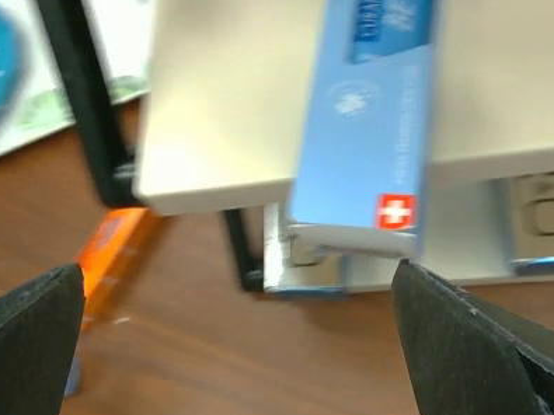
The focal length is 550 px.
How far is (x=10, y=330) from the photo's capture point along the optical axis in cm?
10.0

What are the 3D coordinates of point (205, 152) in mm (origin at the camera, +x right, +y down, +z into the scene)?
(-29, -22, 222)

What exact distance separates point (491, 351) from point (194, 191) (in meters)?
0.146

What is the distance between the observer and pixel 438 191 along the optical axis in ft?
1.324

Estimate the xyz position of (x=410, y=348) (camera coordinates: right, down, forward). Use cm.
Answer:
(3.3, 3.5, 13.9)

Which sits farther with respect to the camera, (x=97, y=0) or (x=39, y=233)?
(x=97, y=0)

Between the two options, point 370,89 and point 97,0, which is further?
point 97,0

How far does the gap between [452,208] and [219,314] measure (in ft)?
0.641

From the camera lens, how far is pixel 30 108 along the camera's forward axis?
559 millimetres

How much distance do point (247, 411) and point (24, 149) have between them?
0.350 m

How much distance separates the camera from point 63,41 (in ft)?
0.701

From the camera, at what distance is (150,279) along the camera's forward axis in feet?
1.537

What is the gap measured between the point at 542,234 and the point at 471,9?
0.173 m

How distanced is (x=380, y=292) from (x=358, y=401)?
8.0 centimetres

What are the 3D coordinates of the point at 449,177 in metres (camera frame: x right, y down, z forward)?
(0.063, -0.011, 0.205)

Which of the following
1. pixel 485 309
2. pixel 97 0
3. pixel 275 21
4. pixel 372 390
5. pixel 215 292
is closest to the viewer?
pixel 485 309

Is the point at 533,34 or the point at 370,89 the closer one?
the point at 370,89

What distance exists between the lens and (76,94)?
0.724 ft

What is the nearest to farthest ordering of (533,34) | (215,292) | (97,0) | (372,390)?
1. (533,34)
2. (372,390)
3. (215,292)
4. (97,0)

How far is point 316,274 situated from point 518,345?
273mm

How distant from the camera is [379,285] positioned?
1.293 ft

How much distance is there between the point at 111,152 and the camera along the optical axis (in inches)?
9.18

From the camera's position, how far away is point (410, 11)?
19.3 cm
